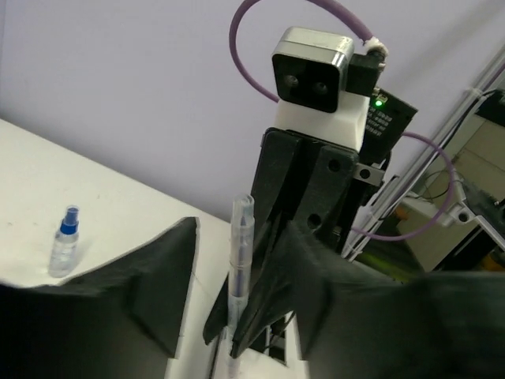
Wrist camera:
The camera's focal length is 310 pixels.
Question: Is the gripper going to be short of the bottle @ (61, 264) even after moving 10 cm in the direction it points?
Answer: yes

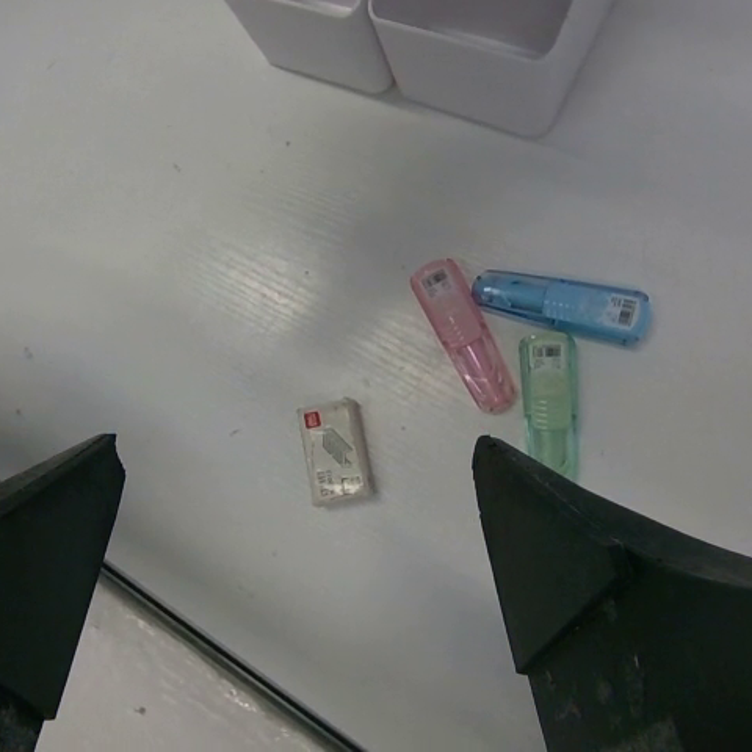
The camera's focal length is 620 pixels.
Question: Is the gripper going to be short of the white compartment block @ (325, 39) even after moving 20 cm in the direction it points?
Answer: yes

